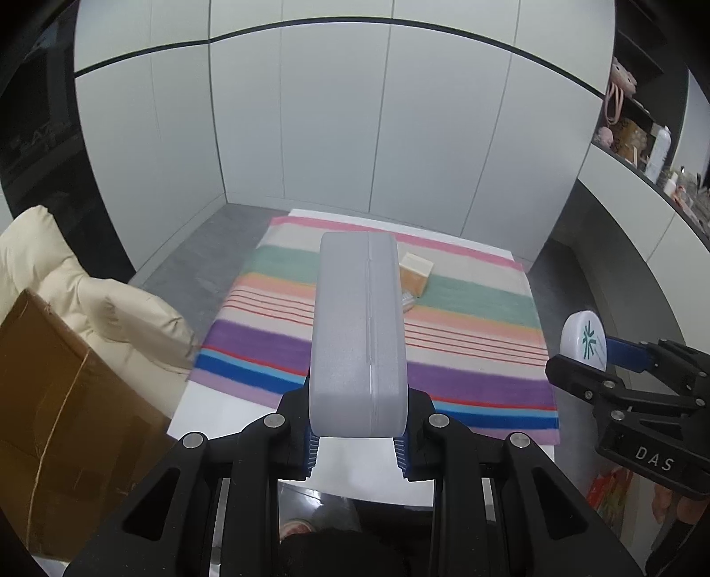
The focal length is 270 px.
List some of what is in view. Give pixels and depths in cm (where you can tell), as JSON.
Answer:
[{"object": "frosted white flat case", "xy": [358, 333], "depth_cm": 8.1}, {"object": "compact", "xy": [584, 340], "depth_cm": 11.7}, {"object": "cream padded jacket", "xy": [76, 284]}, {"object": "striped cloth", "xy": [466, 355], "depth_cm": 38.3}, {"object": "cardboard box", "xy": [58, 417]}]

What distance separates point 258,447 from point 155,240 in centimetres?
135.7

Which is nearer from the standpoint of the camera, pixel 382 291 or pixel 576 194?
pixel 382 291

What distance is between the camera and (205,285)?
1.03 meters

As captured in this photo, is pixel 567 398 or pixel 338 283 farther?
pixel 567 398

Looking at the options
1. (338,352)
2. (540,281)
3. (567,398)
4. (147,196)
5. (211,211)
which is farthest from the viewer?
(211,211)

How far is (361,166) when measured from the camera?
1.12 m

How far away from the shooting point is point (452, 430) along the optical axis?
0.07 m

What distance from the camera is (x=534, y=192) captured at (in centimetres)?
93.1

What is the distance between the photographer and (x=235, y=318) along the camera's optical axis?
39.5 centimetres

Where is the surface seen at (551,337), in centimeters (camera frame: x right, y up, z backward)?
(89.1, -16.7, -97.8)

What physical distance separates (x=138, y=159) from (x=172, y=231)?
44.1 cm

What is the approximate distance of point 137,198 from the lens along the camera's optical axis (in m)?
0.83

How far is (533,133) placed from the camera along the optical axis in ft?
2.47

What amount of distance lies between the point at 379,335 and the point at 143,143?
4.201 ft

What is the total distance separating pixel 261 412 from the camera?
306mm

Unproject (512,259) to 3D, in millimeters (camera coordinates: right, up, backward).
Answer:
(374, 95, -556)

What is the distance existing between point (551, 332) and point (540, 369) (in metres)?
0.86
